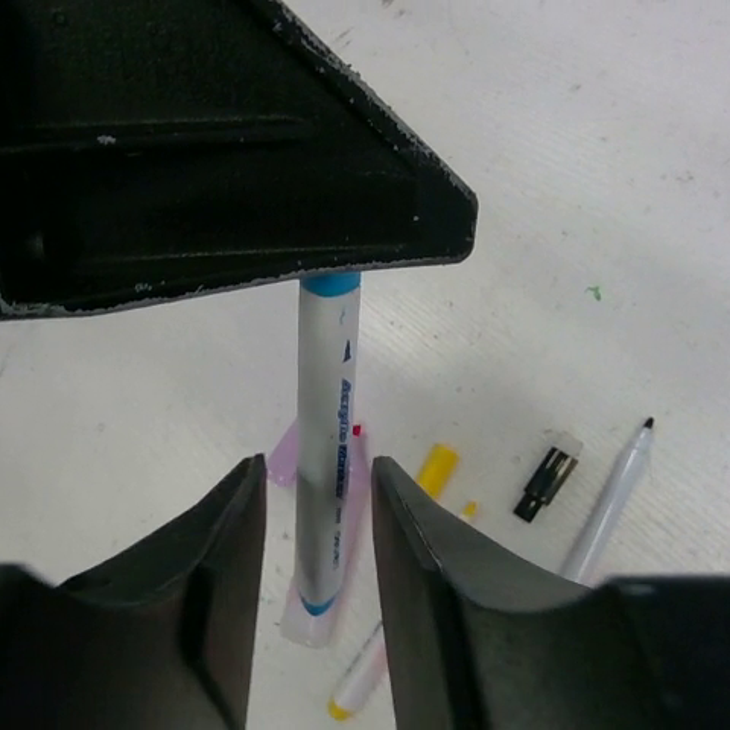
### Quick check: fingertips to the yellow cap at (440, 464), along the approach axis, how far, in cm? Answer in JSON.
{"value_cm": 6}

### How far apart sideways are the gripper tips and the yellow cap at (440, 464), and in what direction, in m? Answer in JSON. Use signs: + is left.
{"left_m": -0.06}

